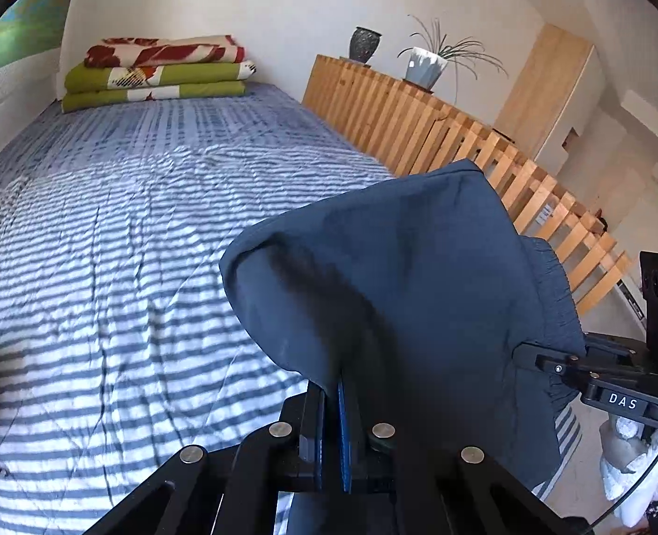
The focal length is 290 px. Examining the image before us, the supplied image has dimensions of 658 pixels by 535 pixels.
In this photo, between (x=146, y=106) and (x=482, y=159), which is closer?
(x=482, y=159)

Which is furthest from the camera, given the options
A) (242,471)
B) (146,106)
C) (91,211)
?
(146,106)

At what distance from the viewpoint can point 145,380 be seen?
0.827 ft

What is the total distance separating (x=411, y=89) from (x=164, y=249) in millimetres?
865

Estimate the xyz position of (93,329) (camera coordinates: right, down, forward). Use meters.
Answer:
(-0.291, 0.070, 0.263)

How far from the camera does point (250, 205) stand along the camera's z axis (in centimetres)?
52.1

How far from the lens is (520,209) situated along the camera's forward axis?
1.939 feet

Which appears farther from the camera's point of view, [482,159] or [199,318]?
[482,159]

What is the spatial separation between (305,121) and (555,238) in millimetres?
990

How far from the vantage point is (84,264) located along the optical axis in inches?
12.69

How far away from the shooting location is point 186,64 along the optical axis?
97.5 centimetres

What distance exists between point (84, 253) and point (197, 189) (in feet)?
0.85

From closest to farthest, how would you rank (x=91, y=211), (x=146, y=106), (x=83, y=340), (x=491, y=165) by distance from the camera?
(x=83, y=340)
(x=91, y=211)
(x=491, y=165)
(x=146, y=106)

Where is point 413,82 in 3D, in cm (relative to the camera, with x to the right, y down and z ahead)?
(33.4, -74.5, 94.9)

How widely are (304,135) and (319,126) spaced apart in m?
0.17

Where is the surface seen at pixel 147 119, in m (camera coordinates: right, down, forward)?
(-0.638, -0.542, 0.786)

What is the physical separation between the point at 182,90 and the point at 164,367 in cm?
130.3

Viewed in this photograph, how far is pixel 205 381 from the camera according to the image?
27.8 cm

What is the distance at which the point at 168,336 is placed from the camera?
0.30m

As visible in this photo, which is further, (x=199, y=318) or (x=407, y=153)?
(x=407, y=153)

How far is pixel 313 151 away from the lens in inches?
31.70

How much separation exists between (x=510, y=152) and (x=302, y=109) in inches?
39.38

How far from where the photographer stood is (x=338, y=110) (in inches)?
46.18
